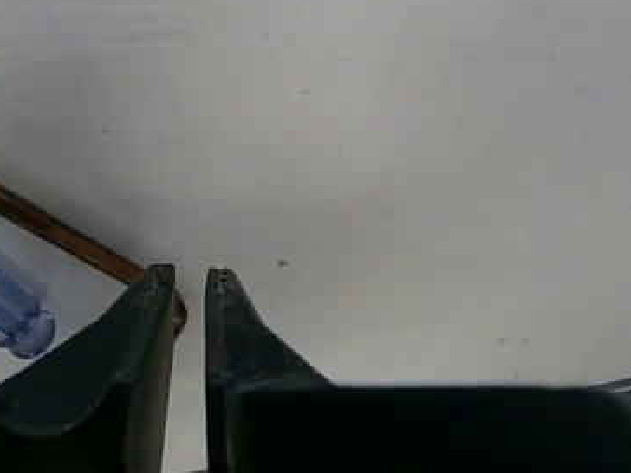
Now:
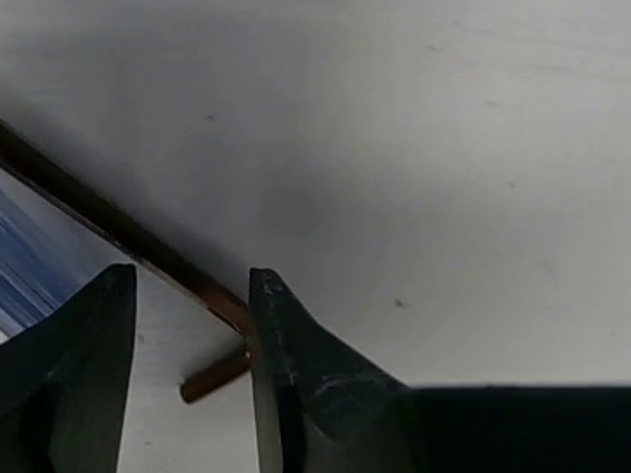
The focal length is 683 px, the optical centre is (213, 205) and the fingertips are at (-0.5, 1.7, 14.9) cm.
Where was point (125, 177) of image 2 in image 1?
[46, 184]
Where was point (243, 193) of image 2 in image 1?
[139, 185]
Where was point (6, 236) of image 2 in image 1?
out of view
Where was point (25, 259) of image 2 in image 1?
out of view
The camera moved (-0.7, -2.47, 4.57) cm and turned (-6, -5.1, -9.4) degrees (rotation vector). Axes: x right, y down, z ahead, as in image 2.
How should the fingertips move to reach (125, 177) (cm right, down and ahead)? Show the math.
Match in image 1: (46, 184)
Lens distortion: small
With the camera's turn undone = (46, 184) rotated by (6, 5.1, 9.4) degrees = (119, 91)
Parallax in y = 91 - 177 = -86 px
Pixels from centre = 91 - 205 = -114 px
Depth = (focal length * move down - pixels from centre * move ahead) / parallax = (683 * (-2.47) - (-114) * 4.57) / (-86) = (-1687.01 - (-520.98)) / (-86) = -1166.03 / (-86) = 13.6 cm
Right of the camera = (x - centre x) * depth / focal length = (125 - 213) * 13.6 / 683 = -1.8 cm
Down from the camera = (y - centre y) * depth / focal length = (177 - 205) * 13.6 / 683 = -0.6 cm
Offset = (right, down, depth) - fingertips = (-1.8, -0.6, 13.6) - (-0.5, 1.7, 14.9) = (-1.3, -2.3, -1.3) cm
Between the fingers? no
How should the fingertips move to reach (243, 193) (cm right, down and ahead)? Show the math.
Match in image 1: (139, 185)
Lens distortion: small
With the camera's turn undone = (139, 185) rotated by (6, 5.1, 9.4) degrees = (210, 107)
Parallax in y = 107 - 193 = -86 px
Pixels from centre = 107 - 205 = -98 px
Depth = (focal length * move down - pixels from centre * move ahead) / parallax = (683 * (-2.47) - (-98) * 4.57) / (-86) = (-1687.01 - (-447.86)) / (-86) = -1239.15 / (-86) = 14.4 cm
Right of the camera = (x - centre x) * depth / focal length = (243 - 213) * 14.4 / 683 = 0.6 cm
Down from the camera = (y - centre y) * depth / focal length = (193 - 205) * 14.4 / 683 = -0.3 cm
Offset = (right, down, depth) - fingertips = (0.6, -0.3, 14.4) - (-0.5, 1.7, 14.9) = (1.1, -2.0, -0.5) cm
Between the fingers? maybe
